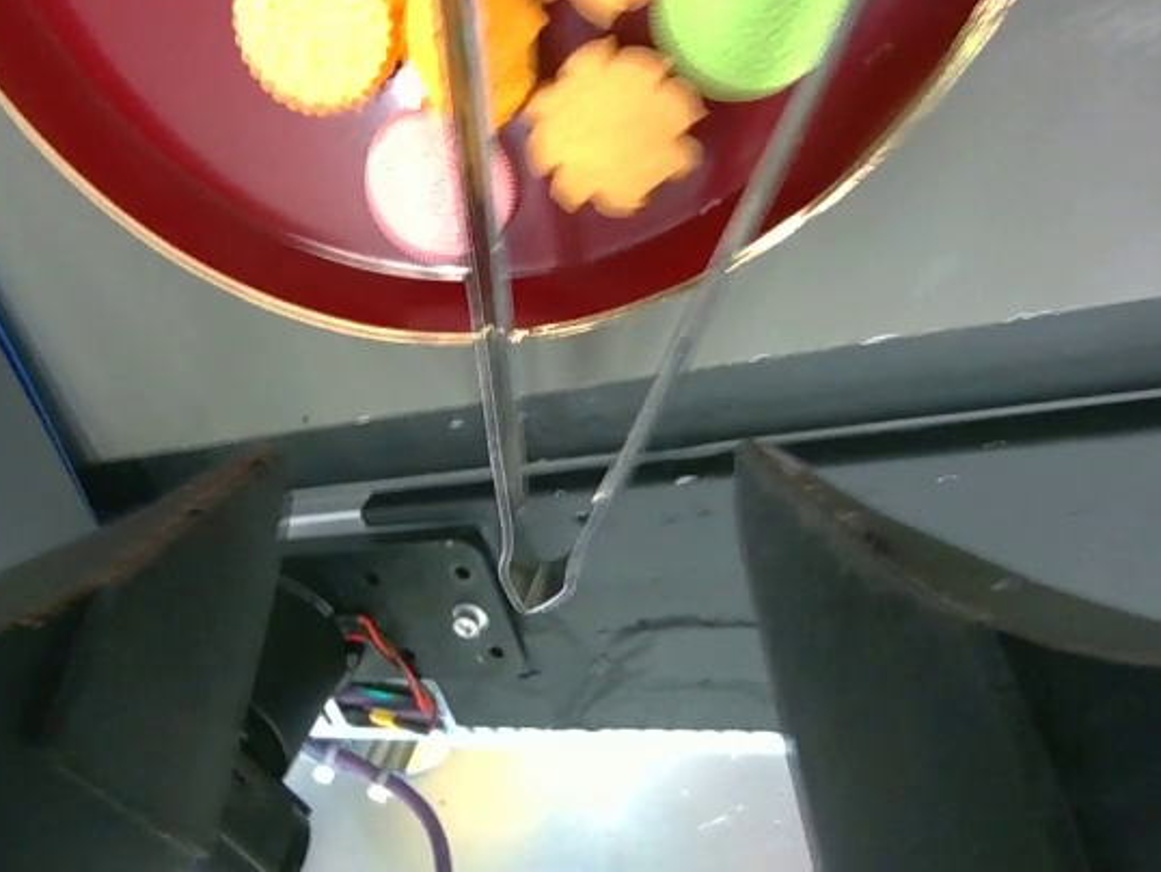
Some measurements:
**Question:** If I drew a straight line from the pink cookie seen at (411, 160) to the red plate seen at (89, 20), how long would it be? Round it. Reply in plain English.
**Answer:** Taking depth into account, the pink cookie seen at (411, 160) and the red plate seen at (89, 20) are 4 inches apart.

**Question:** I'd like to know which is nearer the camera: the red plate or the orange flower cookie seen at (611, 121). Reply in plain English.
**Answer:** Comparing the red plate with the orange flower cookie seen at (611, 121), the nearer to the camera is the orange flower cookie.

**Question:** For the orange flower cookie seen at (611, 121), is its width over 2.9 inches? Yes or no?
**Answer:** no

